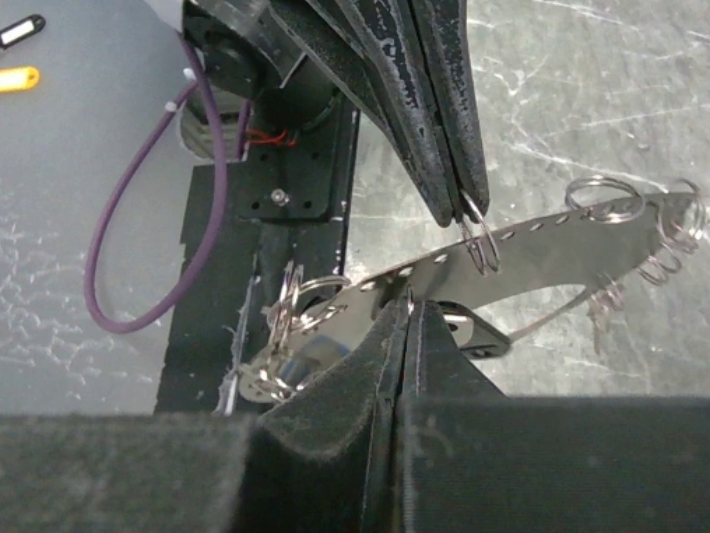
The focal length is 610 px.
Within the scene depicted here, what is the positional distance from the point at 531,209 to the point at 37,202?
394 millimetres

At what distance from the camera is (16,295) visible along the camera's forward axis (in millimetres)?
497

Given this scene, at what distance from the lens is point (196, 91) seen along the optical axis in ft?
1.658

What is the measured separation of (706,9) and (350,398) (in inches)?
18.84

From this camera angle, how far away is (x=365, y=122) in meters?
0.472

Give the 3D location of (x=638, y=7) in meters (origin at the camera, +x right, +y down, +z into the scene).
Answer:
(0.219, -0.201, 0.437)

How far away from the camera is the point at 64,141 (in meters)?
0.538

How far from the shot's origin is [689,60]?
0.411 m

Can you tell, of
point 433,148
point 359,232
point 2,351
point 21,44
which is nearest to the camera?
point 433,148

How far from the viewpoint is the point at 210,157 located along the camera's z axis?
49.0 cm

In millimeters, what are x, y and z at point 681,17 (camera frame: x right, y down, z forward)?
(248, -190, 424)

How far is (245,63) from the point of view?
1.205ft

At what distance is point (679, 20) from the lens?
16.69 inches

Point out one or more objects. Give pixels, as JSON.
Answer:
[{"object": "keyring", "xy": [604, 213]}]

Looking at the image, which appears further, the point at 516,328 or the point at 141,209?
the point at 141,209

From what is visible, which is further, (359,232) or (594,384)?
(359,232)

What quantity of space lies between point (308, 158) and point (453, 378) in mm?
382

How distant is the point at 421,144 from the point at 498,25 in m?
0.391
